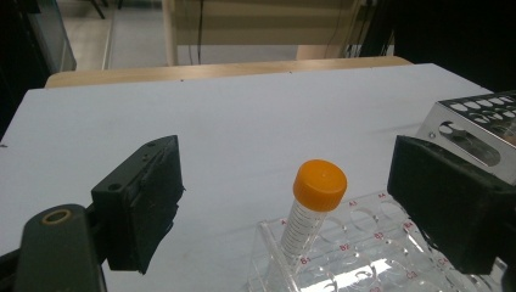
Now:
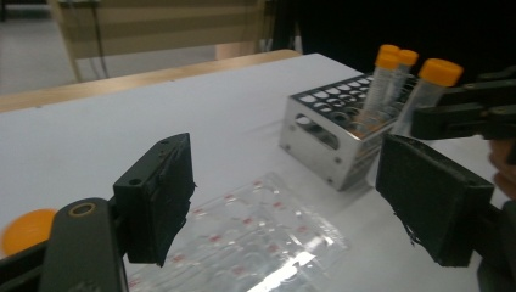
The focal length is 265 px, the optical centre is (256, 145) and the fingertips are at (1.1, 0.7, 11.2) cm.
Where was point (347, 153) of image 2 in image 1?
[510, 171]
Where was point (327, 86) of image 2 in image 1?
[477, 98]
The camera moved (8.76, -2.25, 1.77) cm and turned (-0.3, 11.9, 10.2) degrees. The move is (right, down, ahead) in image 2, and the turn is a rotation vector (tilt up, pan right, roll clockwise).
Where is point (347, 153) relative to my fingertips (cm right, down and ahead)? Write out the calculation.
Match in image 1: (510, 171)
Lens distortion: small
With the camera's turn undone = (510, 171) rotated by (0.3, -11.9, -10.2) degrees = (421, 132)
Shift in x = 421 - 347 = 74 px
Pixels from centre = 421 - 256 = 165 px
Depth = (focal length × move right - pixels from centre × move ahead) / shift = (265 × 8.76 - 165 × 1.77) / 74 = (2321.4 - 292.05) / 74 = 2029.35 / 74 = 27.4 cm
Right of the camera = (x - centre x) × depth / focal length = (347 - 256) × 27.4 / 265 = 9.4 cm
Down from the camera = (y - centre y) × depth / focal length = (153 - 145) × 27.4 / 265 = 0.8 cm
From the fingertips = (right, down, depth) - fingertips = (9.4, 0.8, 27.4) - (1.1, 0.7, 11.2) = (8.3, 0.1, 16.2) cm
Between the fingers? no
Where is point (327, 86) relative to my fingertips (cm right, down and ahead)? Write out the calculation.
Match in image 1: (477, 98)
Lens distortion: small
With the camera's turn undone = (477, 98) rotated by (0.3, -11.9, -10.2) degrees = (387, 74)
Shift in x = 387 - 327 = 60 px
Pixels from centre = 387 - 256 = 131 px
Depth = (focal length × move right - pixels from centre × move ahead) / shift = (265 × 8.76 - 131 × 1.77) / 60 = (2321.4 - 231.87) / 60 = 2089.53 / 60 = 34.8 cm
Right of the camera = (x - centre x) × depth / focal length = (327 - 256) × 34.8 / 265 = 9.3 cm
Down from the camera = (y - centre y) × depth / focal length = (86 - 145) × 34.8 / 265 = -7.7 cm
From the fingertips = (right, down, depth) - fingertips = (9.3, -7.7, 34.8) - (1.1, 0.7, 11.2) = (8.2, -8.4, 23.6) cm
Between the fingers? no
